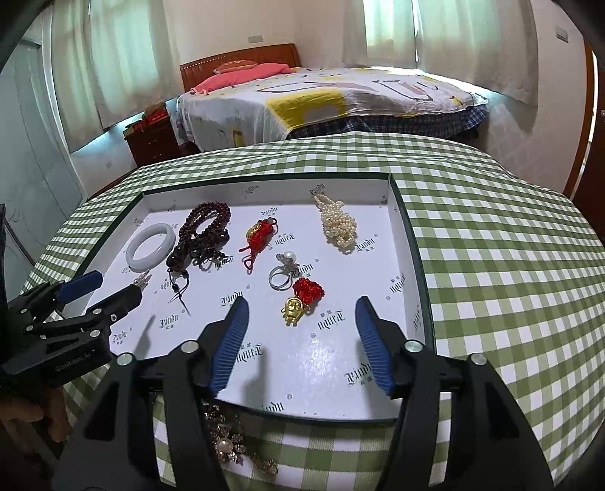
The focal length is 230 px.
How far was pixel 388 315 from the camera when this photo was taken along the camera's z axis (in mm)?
148

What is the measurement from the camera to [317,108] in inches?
20.14

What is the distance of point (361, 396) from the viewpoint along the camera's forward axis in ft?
0.365

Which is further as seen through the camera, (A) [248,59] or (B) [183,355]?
(A) [248,59]

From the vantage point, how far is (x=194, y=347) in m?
0.071

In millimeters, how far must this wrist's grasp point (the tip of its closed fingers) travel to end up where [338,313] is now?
37

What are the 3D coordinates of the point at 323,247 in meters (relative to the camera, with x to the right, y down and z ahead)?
(0.018, 0.004, 0.200)

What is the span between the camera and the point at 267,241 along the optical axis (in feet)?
0.701

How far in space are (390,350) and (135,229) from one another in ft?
1.091

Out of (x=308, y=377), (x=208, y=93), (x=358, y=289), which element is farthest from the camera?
(x=208, y=93)

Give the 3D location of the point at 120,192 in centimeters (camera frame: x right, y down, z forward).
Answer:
(-40.2, -11.2, 38.9)

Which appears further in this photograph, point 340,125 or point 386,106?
point 386,106

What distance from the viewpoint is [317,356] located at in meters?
0.134

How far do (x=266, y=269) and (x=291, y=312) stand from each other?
0.163ft

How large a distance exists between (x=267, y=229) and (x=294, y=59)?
9.567 feet

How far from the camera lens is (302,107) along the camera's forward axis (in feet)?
1.621

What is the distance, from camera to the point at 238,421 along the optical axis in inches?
4.19

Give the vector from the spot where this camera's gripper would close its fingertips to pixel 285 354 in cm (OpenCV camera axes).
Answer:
(-1.2, 3.5, 0.8)

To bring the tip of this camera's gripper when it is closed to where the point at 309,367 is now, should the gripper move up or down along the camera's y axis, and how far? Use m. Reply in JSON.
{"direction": "down", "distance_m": 0.040}

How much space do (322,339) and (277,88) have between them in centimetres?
78.0

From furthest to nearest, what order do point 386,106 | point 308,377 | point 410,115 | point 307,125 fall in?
point 410,115
point 386,106
point 307,125
point 308,377

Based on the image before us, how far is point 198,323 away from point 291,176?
0.167 m

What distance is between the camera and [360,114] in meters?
0.571

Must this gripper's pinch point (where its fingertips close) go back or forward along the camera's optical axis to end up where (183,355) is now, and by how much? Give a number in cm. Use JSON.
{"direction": "back", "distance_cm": 6.2}

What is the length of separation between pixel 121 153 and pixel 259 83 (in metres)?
1.655

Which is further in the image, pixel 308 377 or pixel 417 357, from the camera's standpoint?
pixel 308 377

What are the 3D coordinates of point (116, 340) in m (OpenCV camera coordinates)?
(-0.168, 0.088, 0.146)
